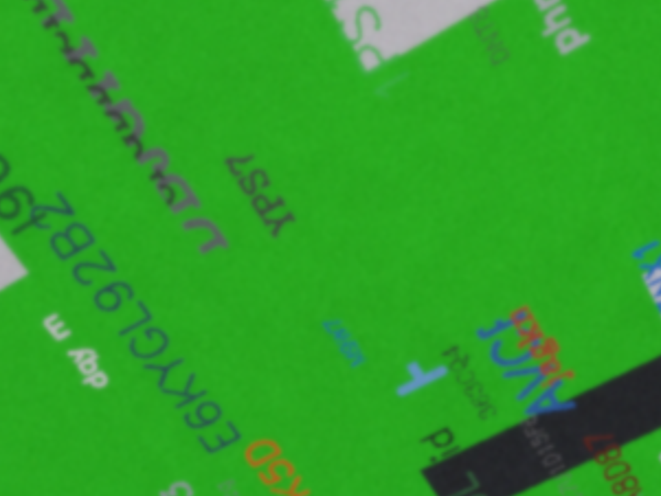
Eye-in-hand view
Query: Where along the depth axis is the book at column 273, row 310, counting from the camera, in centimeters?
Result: About 11.0 cm.
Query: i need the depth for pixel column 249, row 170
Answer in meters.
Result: Roughly 0.104 m.
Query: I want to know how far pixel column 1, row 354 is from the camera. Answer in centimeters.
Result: Around 11.0 cm.
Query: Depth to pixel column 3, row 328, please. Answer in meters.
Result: Approximately 0.109 m.
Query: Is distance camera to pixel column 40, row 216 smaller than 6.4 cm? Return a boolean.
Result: false
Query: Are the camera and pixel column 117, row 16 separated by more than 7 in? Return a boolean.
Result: false
